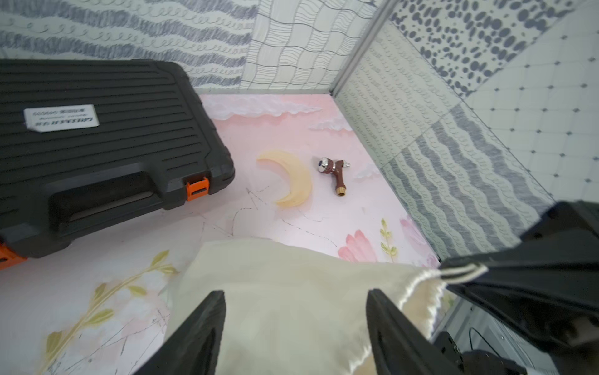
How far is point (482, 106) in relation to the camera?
514 mm

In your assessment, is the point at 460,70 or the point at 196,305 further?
the point at 460,70

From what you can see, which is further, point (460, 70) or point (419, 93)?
point (419, 93)

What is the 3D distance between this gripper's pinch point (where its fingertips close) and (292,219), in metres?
0.372

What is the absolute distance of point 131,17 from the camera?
1.230ft

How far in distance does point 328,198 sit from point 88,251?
0.453 m

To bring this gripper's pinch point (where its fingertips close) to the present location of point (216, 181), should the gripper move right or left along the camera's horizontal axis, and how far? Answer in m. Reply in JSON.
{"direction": "left", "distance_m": 0.140}

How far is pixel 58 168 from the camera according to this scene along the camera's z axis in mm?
268

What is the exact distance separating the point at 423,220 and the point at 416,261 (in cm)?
18.1

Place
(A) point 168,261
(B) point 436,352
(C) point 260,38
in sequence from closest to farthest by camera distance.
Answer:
(B) point 436,352, (A) point 168,261, (C) point 260,38

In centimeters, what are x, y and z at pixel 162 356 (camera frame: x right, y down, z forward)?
(-3.9, 4.7, 6.1)

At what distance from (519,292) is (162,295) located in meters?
0.391

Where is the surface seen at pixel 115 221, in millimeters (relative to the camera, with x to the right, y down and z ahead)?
(-256, 52, 299)

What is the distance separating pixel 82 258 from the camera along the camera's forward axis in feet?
0.969

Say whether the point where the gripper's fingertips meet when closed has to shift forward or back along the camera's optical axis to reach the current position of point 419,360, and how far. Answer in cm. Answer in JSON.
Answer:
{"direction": "back", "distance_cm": 3.6}

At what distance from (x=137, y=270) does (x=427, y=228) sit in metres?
0.767

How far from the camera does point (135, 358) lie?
0.886 feet

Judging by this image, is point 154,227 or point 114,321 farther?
point 154,227

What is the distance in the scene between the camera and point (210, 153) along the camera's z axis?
369 mm

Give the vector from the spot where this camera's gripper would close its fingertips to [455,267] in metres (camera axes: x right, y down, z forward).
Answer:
(0.102, 0.001, 0.039)

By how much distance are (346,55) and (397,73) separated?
18.7 centimetres

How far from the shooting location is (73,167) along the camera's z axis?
276 mm

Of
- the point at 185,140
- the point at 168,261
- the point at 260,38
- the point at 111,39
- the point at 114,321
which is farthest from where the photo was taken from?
the point at 260,38

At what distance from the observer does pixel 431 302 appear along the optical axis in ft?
0.432

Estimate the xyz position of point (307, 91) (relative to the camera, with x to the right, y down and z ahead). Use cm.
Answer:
(4.4, -31.1, 76.7)

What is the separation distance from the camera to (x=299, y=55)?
626 mm

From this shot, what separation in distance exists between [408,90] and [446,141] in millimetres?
180
